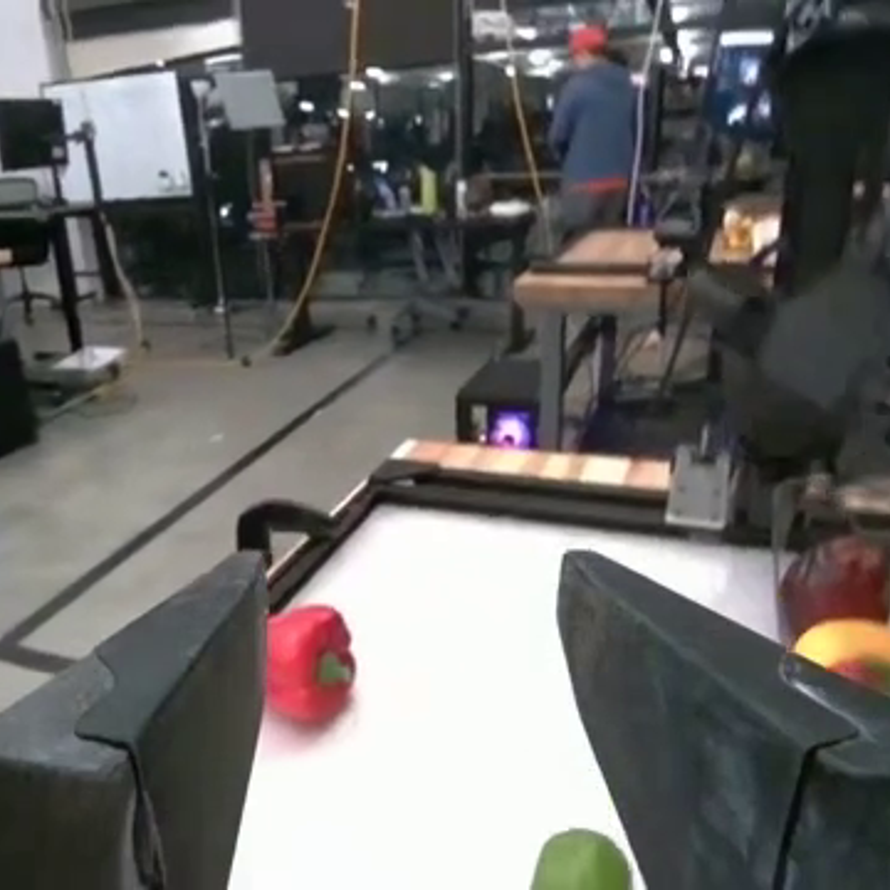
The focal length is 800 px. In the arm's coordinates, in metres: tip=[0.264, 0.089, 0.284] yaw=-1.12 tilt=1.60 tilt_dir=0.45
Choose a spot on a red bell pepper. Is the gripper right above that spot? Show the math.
Red bell pepper: pixel (312, 668)
Where the gripper would land: below the picture
Error right in the picture ≈ -0.039 m
Error up in the picture ≈ 0.343 m
Picture right, in the arm's axes = (cos(yaw), sin(yaw)) = (cos(-1.12), sin(-1.12)) = (0.436, -0.900)
Picture up, in the arm's axes = (-sin(yaw), cos(yaw)) = (0.900, 0.436)
Move = error right * picture right + error up * picture up = -0.039 * (0.436, -0.900) + 0.343 * (0.900, 0.436) = (0.292, 0.185) m
Target = tip + move = (0.264, 0.089) + (0.292, 0.185) = (0.556, 0.274) m
Length of the move = sqrt(0.292^2 + 0.185^2) = 0.346 m
Lined up (within 0.02 m)? 0.346 >= 0.02, so no
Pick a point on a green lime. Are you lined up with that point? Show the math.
Green lime: pixel (587, 849)
Where the gripper would land: below the picture
Error right in the picture ≈ 0.090 m
Error up in the picture ≈ 0.189 m
Picture right, in the arm's axes = (cos(yaw), sin(yaw)) = (cos(-1.12), sin(-1.12)) = (0.436, -0.900)
Picture up, in the arm's axes = (-sin(yaw), cos(yaw)) = (0.900, 0.436)
Move = error right * picture right + error up * picture up = 0.090 * (0.436, -0.900) + 0.189 * (0.900, 0.436) = (0.209, 0.001) m
Target = tip + move = (0.264, 0.089) + (0.209, 0.001) = (0.473, 0.090) m
Length of the move = sqrt(0.209^2 + 0.001^2) = 0.209 m
Lined up (within 0.02 m)? 0.209 >= 0.02, so no
